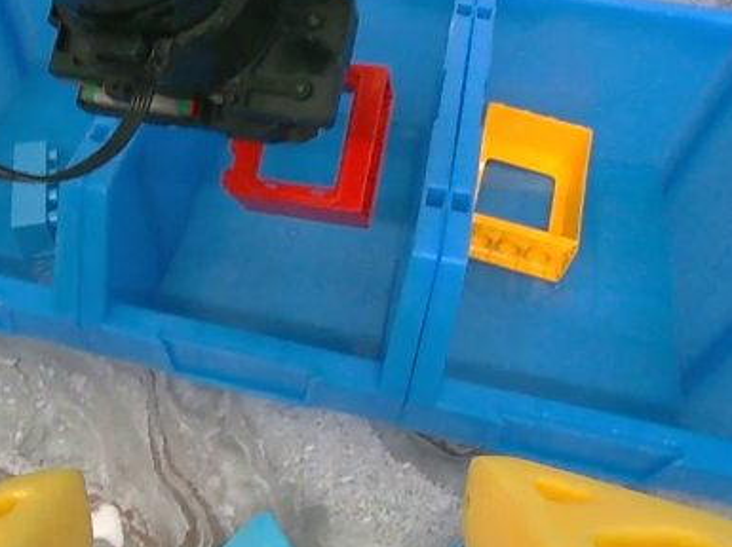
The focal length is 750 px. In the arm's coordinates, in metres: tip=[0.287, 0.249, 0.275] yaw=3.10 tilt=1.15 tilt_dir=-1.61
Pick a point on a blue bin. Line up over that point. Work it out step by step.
Blue bin: at (428, 264)
Going straight down, the gripper lands: below the image
Gap right in the image ~ 0.060 m
Gap up in the image ~ 0.146 m
Image right, in the arm's axes = (cos(yaw), sin(yaw)) = (cos(3.10), sin(3.10)) = (-0.999, 0.042)
Image up, in the arm's axes = (-sin(yaw), cos(yaw)) = (-0.042, -0.999)
Move = gap right * image right + gap up * image up = 0.060 * (-0.999, 0.042) + 0.146 * (-0.042, -0.999) = (-0.066, -0.143) m
New position = tip + move = (0.287, 0.249) + (-0.066, -0.143) = (0.221, 0.106) m
Length of the move = sqrt((-0.066)**2 + (-0.143)**2) = 0.157 m
Already lined up (within 0.02 m)? 0.157 >= 0.02, so no
